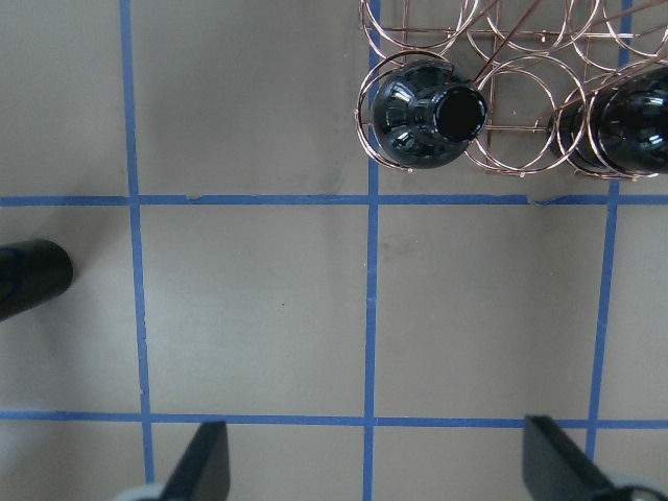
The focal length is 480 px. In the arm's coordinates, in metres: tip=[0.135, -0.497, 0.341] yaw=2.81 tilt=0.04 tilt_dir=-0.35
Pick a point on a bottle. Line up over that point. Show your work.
Bottle: pixel (430, 114)
Going straight down, the gripper lands at: (361, 276)
Offset right in the picture ≈ 0.032 m
Offset up in the picture ≈ 0.116 m
Picture right, in the arm's axes = (cos(yaw), sin(yaw)) = (cos(2.81), sin(2.81)) = (-0.946, 0.326)
Picture up, in the arm's axes = (-sin(yaw), cos(yaw)) = (-0.326, -0.946)
Move = offset right · picture right + offset up · picture up = 0.032 · (-0.946, 0.326) + 0.116 · (-0.326, -0.946) = (-0.068, -0.099) m
Target = tip + move = (0.135, -0.497) + (-0.068, -0.099) = (0.067, -0.596) m
Distance to move = √((-0.068)² + (-0.099)²) = 0.120 m
Already lined up (within 0.02 m)? 0.120 ≥ 0.02, so no
